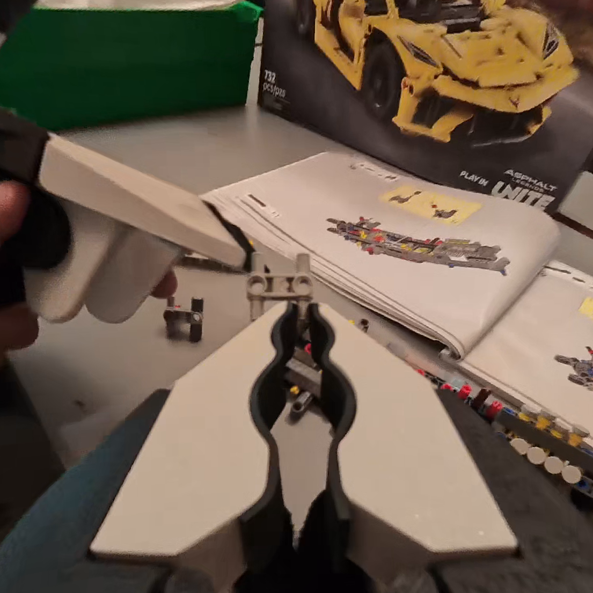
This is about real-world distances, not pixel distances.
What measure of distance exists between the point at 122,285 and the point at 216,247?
0.07 meters

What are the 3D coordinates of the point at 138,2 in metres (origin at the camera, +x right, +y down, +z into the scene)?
(-0.150, -0.274, 0.460)

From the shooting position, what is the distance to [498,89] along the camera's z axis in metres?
0.42

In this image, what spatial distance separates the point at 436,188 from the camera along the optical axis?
45.2cm

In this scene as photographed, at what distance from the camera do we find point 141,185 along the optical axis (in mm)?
142

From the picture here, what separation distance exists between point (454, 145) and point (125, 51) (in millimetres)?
339

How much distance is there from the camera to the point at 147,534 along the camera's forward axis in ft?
0.20

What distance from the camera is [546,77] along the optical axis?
39.6 centimetres

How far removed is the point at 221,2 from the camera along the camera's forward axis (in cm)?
51.9

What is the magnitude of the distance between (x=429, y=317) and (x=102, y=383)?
0.21 meters

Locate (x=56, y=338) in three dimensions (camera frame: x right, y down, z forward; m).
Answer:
(-0.142, 0.028, 0.259)

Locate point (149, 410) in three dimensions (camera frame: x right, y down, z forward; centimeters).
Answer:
(-3.0, 2.4, 8.8)

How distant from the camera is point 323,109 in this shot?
54.1 centimetres

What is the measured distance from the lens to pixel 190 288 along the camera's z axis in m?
0.31

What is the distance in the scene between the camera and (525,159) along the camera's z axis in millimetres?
428
